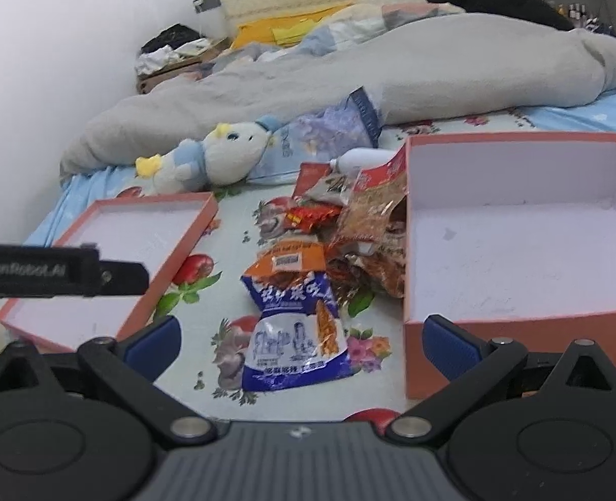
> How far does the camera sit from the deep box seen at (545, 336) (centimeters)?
approximately 20.8 centimeters
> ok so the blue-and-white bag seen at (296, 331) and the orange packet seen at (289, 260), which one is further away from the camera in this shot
the orange packet
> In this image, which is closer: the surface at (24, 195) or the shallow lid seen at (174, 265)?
the shallow lid seen at (174, 265)
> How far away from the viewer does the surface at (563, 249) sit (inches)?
approximately 15.9 inches
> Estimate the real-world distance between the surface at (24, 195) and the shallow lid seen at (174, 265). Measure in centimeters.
approximately 105.9 centimeters
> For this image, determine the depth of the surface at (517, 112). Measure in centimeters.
approximately 67.8 centimeters
